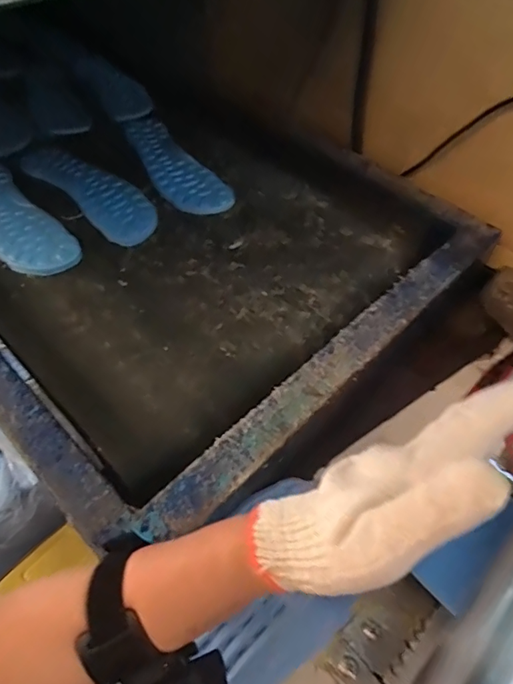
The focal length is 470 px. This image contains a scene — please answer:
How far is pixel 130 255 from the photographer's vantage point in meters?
0.575

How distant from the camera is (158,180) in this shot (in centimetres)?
65.6

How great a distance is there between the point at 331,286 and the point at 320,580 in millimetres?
380

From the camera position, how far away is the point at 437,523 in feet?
0.629

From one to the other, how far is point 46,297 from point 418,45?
1.801 feet

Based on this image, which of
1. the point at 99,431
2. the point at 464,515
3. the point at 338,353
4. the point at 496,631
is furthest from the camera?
the point at 338,353

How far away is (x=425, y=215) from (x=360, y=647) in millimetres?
535

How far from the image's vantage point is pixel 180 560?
0.259 meters

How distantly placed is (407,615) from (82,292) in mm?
437

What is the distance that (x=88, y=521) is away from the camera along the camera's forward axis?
38.0cm

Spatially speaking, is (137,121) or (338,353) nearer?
(338,353)

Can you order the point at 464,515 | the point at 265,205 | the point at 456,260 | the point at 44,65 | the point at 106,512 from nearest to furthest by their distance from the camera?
the point at 464,515 → the point at 106,512 → the point at 456,260 → the point at 265,205 → the point at 44,65

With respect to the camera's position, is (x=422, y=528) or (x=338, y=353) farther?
(x=338, y=353)

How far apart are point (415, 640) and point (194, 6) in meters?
0.877

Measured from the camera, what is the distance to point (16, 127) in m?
0.779

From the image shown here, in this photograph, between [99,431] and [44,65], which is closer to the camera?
[99,431]

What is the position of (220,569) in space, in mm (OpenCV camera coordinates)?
(-19, 119, 245)

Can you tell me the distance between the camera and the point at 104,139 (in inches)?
27.42

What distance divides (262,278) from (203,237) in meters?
0.103

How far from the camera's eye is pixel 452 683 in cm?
20.5

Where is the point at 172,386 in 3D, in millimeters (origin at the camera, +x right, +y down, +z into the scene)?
(-84, 44, 465)

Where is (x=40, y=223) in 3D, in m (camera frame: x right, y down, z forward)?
(-0.269, -0.148, 0.583)

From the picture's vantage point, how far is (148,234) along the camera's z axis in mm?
599
